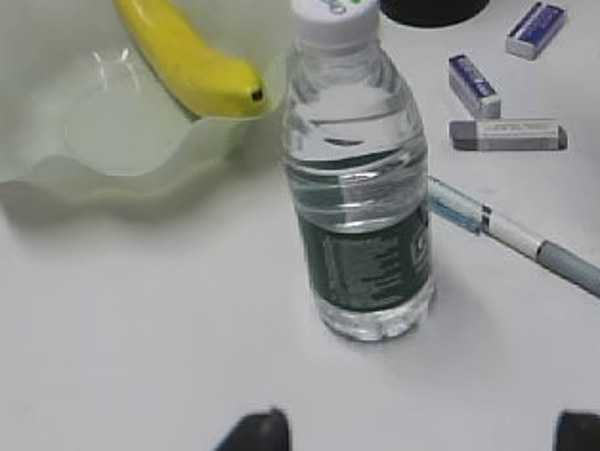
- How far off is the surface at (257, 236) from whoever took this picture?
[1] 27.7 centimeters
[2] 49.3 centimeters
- 2
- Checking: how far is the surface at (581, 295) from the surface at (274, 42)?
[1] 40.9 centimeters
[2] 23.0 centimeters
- 2
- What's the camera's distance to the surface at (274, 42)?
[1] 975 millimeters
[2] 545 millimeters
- 2
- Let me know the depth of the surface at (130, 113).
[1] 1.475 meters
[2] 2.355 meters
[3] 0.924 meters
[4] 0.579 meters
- 4
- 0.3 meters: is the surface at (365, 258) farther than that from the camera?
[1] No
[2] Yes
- 2
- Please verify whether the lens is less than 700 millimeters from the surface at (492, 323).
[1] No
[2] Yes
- 2
